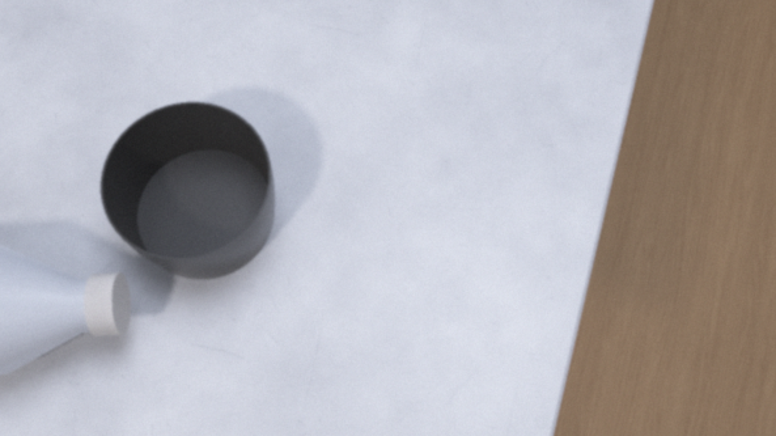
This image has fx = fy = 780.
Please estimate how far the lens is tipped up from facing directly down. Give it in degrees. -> 21
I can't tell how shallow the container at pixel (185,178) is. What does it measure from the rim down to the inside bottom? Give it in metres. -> 0.045
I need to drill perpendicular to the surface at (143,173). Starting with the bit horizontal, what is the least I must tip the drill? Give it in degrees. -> 8
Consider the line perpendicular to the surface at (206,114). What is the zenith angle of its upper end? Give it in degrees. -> 87
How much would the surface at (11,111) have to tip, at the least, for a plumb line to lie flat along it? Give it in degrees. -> 90
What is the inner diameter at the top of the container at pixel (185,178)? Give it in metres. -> 0.082
